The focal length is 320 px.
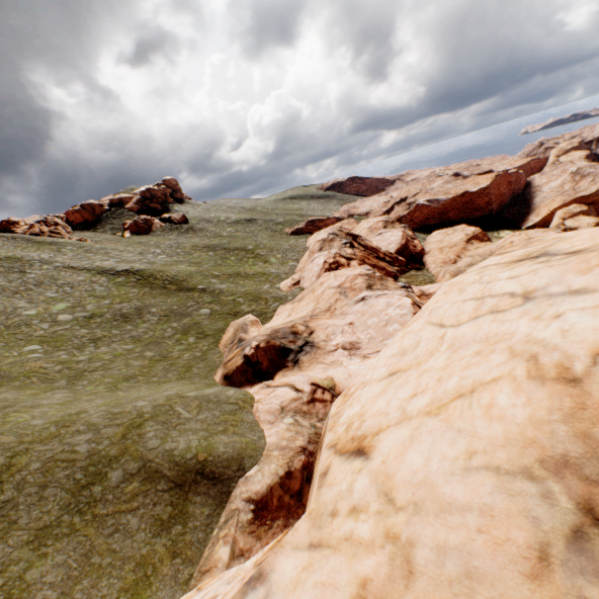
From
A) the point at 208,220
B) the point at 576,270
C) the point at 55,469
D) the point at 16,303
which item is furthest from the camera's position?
the point at 208,220

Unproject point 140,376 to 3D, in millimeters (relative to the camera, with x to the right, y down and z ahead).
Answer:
(-11858, 5771, 23840)

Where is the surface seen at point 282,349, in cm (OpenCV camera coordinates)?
(-133, 396, 2535)

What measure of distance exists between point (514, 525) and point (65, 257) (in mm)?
55982

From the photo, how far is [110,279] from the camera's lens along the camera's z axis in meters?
40.5

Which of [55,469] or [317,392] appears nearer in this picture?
[55,469]

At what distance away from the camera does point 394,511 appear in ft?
9.90

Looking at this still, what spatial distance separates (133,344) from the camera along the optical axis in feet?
94.5

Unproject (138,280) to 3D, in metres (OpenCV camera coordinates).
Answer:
(-20.40, -2.33, 40.81)

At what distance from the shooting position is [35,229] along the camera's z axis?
54.6 m

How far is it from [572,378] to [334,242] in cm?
4354

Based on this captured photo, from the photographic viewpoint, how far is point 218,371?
2470cm

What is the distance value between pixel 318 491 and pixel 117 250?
197 feet

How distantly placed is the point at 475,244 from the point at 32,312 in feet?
196

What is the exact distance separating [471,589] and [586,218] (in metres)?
74.6

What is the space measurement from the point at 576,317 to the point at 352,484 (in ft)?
9.82

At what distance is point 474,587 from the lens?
224 centimetres

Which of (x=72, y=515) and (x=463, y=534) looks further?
(x=72, y=515)

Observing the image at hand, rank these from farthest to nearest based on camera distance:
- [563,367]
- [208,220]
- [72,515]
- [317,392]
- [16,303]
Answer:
[208,220] → [16,303] → [317,392] → [72,515] → [563,367]

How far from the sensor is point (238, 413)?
1884 centimetres

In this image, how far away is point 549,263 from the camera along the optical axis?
16.1ft

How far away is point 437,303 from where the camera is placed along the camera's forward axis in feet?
21.2

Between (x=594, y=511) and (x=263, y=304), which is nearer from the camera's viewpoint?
(x=594, y=511)
